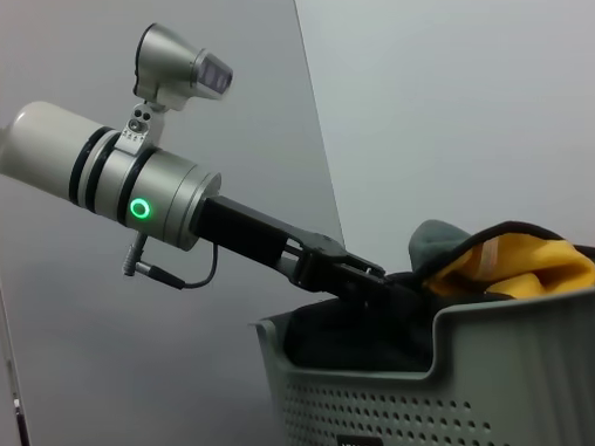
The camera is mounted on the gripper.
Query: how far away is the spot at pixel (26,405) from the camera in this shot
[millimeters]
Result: About 679 millimetres.
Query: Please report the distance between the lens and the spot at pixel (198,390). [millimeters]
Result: About 765 millimetres.
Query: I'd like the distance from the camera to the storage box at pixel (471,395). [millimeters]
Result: Estimated at 386 millimetres.
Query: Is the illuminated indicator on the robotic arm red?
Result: No, it is green.
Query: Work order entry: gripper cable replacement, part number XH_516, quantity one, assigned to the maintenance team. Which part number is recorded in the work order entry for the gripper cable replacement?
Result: XH_516
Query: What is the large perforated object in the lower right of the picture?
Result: A grey plastic basket
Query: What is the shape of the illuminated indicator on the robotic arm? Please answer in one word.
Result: Circular
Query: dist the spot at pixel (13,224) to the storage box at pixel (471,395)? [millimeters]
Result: Looks like 500 millimetres.
